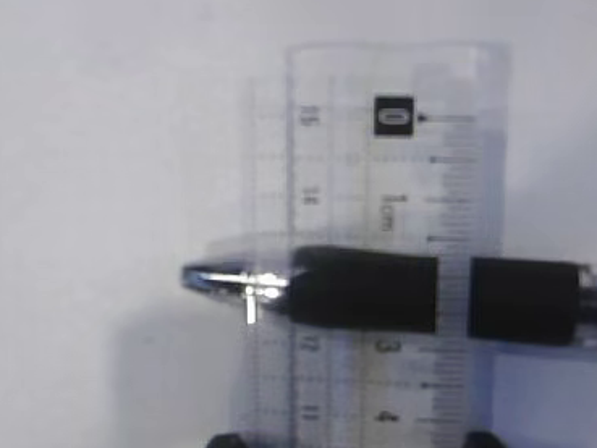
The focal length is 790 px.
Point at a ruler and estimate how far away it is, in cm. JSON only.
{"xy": [376, 151], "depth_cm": 10.9}
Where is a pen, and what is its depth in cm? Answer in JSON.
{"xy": [523, 301], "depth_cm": 10.5}
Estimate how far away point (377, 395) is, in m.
0.111
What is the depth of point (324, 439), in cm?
11.3
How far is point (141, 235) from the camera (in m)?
0.118
